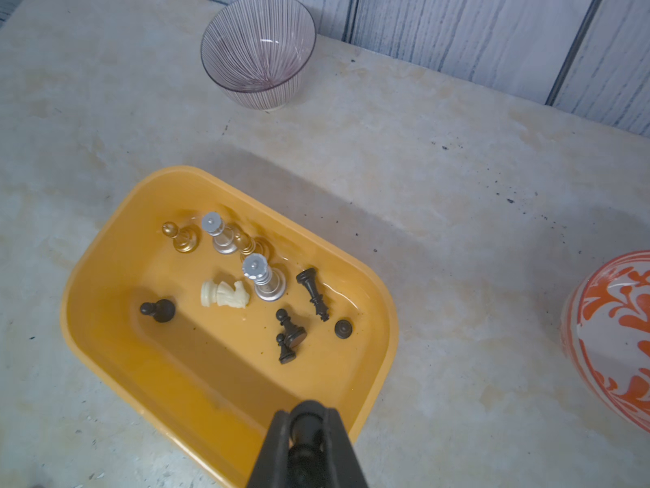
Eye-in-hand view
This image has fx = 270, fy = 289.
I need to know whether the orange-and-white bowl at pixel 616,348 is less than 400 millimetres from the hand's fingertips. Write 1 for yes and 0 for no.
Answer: 1
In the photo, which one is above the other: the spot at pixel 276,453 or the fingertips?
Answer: the fingertips
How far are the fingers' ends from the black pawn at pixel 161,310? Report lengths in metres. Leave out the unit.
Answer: 0.215
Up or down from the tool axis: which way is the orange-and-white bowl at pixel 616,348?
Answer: down
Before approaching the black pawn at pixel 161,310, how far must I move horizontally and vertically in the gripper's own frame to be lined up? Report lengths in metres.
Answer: 0.140 to the left, 0.072 down
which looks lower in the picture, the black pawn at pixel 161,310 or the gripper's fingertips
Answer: the gripper's fingertips
